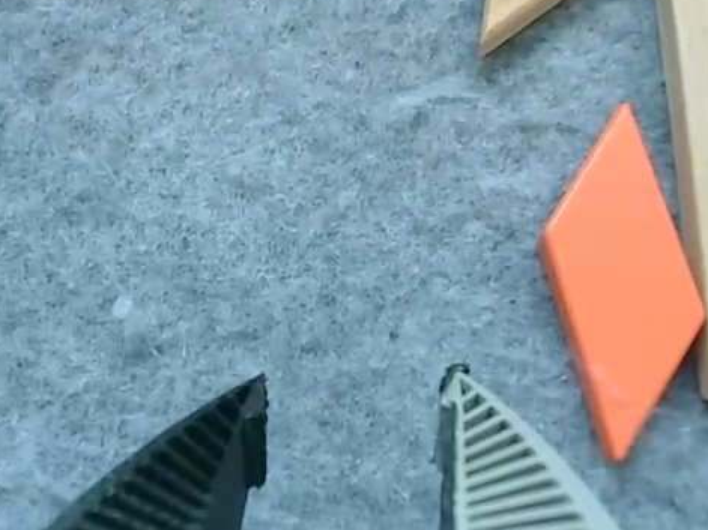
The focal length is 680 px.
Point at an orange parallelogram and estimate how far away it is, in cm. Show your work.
Pixel: (621, 283)
Opposite edges: (556, 303), (688, 261)
Size in pixels = √((688 − 556)² + (303 − 261)²) = 139 px
Real size ≈ 2.6 cm
Depth = focal length × real size / size in pixels = 680 × 2.6 / 139 = 12.7 cm
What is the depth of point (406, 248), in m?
0.15
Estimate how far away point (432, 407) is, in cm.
14.4
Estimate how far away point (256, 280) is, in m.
0.16
